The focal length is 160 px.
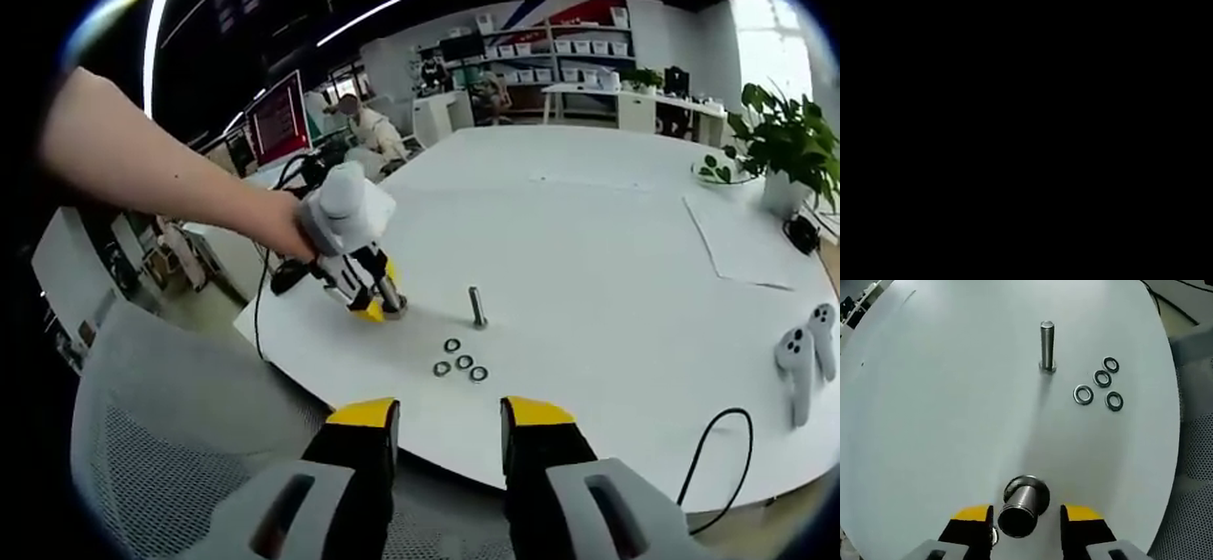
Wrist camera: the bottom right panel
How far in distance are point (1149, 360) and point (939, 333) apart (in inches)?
11.17

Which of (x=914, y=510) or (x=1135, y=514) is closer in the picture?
(x=1135, y=514)

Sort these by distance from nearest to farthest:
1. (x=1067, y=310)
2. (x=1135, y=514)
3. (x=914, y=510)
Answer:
(x=1135, y=514) < (x=914, y=510) < (x=1067, y=310)

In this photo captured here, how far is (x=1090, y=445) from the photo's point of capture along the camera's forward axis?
13.5 centimetres

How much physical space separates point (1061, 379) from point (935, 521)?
202mm

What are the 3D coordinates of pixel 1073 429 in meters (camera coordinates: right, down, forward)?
(0.042, 0.008, 0.140)

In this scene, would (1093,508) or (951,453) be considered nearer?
(1093,508)

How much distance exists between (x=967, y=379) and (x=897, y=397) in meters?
0.118

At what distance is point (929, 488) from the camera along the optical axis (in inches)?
5.53

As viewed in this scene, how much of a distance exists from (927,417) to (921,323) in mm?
189

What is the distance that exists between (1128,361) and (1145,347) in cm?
4.7

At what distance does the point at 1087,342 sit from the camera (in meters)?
0.159

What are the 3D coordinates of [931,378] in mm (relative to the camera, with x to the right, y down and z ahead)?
(-114, -53, 169)

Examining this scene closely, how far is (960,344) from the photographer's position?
176mm

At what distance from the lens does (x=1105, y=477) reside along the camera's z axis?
12.8 cm

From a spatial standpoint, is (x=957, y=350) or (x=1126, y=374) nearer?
(x=1126, y=374)

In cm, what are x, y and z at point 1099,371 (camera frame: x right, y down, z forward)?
(7.4, -5.1, 14.9)

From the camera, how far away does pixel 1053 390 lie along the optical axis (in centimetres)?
15.0

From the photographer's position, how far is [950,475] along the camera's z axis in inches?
5.57

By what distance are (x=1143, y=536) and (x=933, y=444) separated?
0.251 meters

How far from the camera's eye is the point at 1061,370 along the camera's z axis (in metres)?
0.154

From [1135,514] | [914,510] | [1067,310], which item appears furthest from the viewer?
[1067,310]

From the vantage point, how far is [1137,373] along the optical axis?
0.480ft
